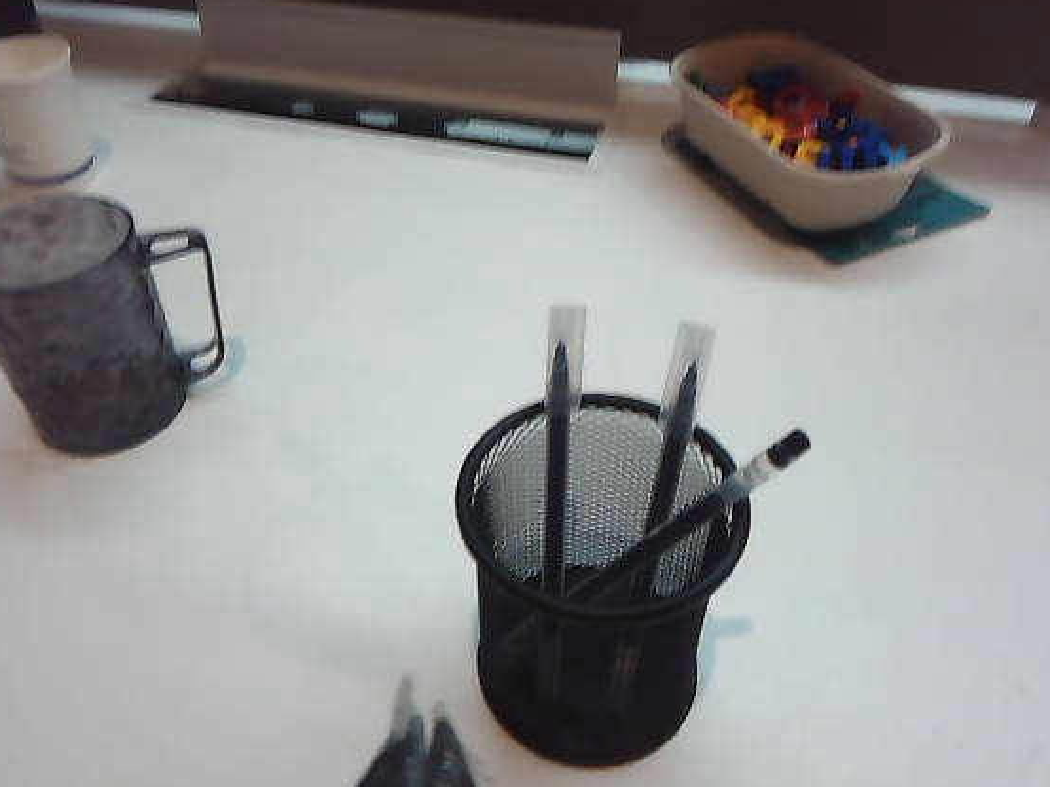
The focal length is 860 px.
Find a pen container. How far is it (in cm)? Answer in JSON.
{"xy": [588, 683], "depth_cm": 27.6}
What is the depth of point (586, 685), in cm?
27.8
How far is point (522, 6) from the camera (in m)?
0.690
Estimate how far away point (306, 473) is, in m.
0.406
